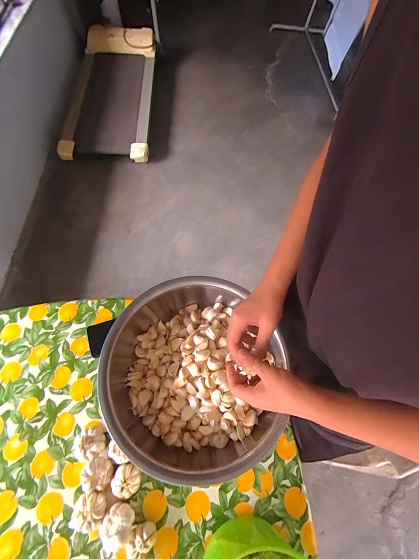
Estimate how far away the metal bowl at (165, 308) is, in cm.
54.8
